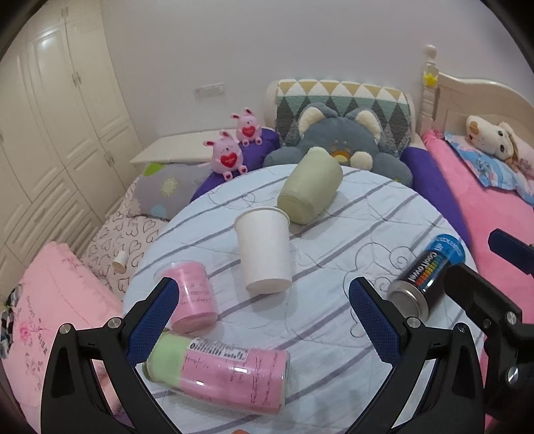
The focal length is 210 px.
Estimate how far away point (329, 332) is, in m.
0.195
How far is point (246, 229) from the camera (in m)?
0.241
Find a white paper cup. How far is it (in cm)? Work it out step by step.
Location: (262, 228)
Opposite edges: (261, 207), (266, 293)
Size in pixels = sqrt((266 - 261)^2 + (293 - 207)^2) = 86 px
True size: about 10.2 cm
Distance from the camera = focal length * true size / size in pixels = 210 * 10.2 / 86 = 24.9 cm
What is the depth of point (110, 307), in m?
0.493
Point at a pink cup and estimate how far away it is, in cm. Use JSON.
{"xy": [195, 312], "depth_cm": 18.8}
